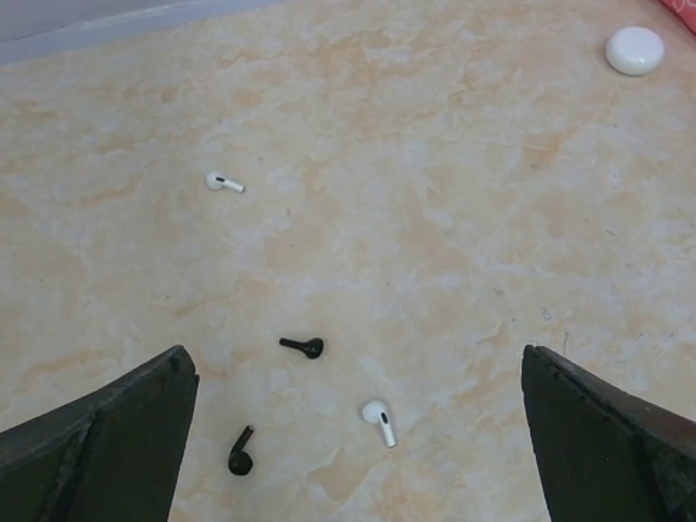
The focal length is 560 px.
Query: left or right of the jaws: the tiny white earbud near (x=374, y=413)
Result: Right
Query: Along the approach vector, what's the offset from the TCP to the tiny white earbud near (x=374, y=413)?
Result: 9.7 centimetres
